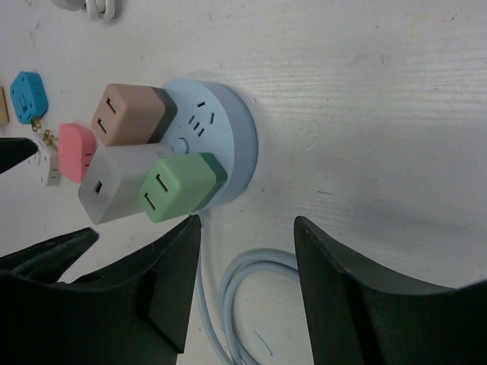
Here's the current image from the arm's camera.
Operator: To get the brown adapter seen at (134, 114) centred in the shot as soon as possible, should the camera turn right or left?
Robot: left
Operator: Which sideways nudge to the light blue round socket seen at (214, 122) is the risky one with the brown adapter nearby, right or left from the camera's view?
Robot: left
